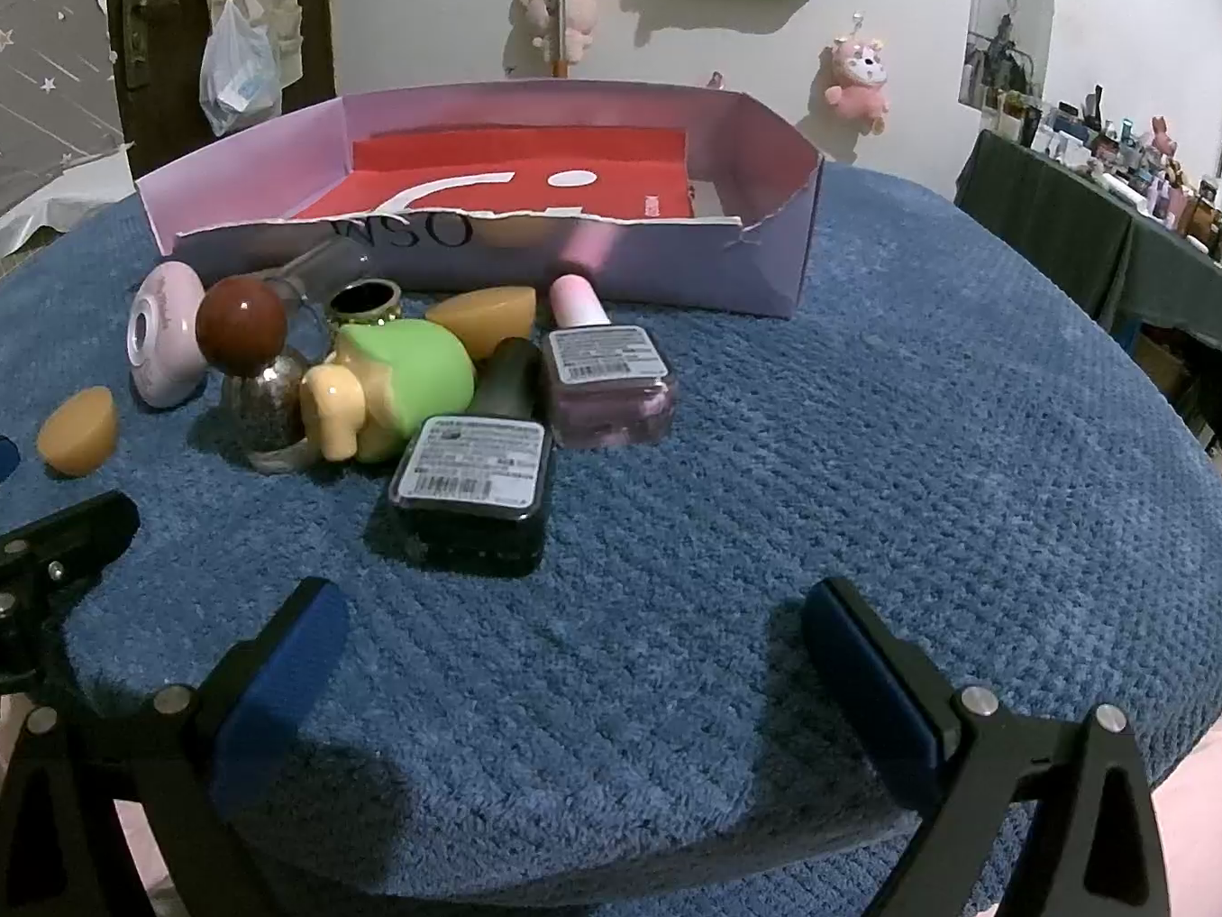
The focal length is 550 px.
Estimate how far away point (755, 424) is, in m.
0.159
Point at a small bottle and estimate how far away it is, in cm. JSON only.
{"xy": [609, 383], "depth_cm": 14.3}
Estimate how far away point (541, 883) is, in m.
0.070
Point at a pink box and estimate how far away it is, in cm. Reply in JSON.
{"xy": [219, 208], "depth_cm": 26.3}
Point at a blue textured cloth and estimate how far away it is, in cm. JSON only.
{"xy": [619, 721], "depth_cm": 9.5}
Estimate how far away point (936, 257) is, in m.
0.283
